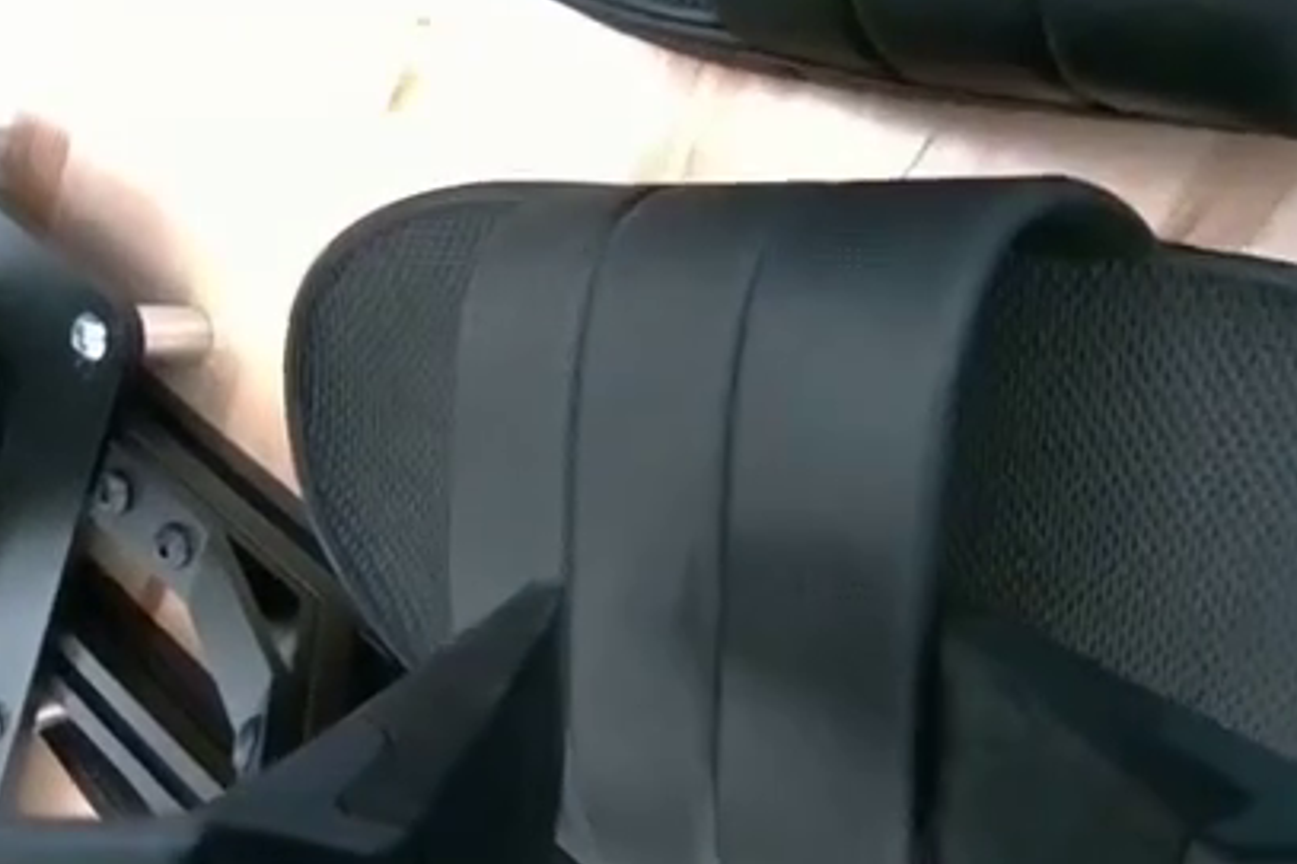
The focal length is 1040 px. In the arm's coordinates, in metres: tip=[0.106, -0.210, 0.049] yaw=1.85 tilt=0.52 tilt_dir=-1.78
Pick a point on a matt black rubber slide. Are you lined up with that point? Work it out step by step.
Matt black rubber slide: at (877, 422)
Going straight down, the gripper lands at: (749, 617)
Error right in the picture ≈ 0.015 m
Error up in the picture ≈ 0.022 m
Picture right, in the arm's axes = (cos(yaw), sin(yaw)) = (cos(1.85), sin(1.85)) = (-0.276, 0.961)
Picture up, in the arm's axes = (-sin(yaw), cos(yaw)) = (-0.961, -0.276)
Move = error right × picture right + error up × picture up = 0.015 × (-0.276, 0.961) + 0.022 × (-0.961, -0.276) = (-0.025, 0.008) m
Target = tip + move = (0.106, -0.210) + (-0.025, 0.008) = (0.081, -0.202) m
Length of the move = √((-0.025)² + 0.008²) = 0.026 m
Lined up (within 0.02 m)? 0.026 ≥ 0.02, so no
